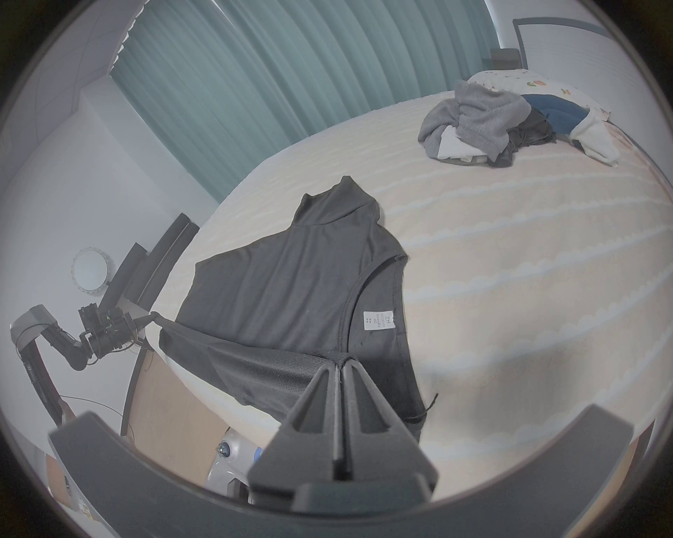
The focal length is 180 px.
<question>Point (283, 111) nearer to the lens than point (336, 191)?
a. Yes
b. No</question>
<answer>b</answer>
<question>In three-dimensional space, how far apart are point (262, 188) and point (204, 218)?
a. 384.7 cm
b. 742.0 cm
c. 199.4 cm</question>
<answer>c</answer>
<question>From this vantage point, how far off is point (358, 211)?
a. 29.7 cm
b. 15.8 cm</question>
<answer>a</answer>
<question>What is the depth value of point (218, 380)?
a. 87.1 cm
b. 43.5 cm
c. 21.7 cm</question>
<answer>c</answer>
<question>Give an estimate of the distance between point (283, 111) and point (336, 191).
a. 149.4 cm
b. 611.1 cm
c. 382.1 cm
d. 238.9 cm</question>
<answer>a</answer>
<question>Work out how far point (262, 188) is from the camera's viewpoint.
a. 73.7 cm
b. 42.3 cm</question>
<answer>a</answer>
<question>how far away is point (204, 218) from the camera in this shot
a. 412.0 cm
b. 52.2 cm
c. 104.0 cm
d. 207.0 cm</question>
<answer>d</answer>
